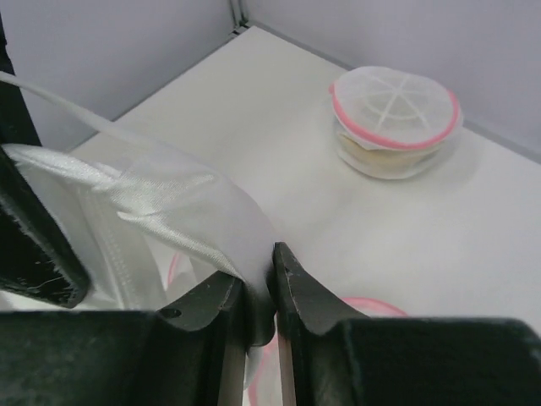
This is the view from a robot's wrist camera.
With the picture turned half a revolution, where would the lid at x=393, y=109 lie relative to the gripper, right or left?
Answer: Left.
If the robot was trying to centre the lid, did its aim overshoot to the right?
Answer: No.
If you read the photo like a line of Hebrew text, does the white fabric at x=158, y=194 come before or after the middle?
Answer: After.
